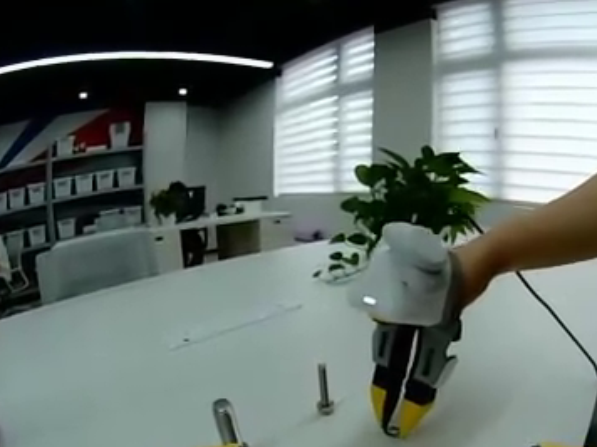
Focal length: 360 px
From the viewpoint of this photo, the spot at (321,414) is 35 centimeters away.
The estimated depth of the spot at (488,422) from the camera is 29 centimeters.
Going straight from the spot at (579,118) to the spot at (441,218) covers 177 centimeters.
The spot at (579,118) has a depth from the camera of 176 centimeters.
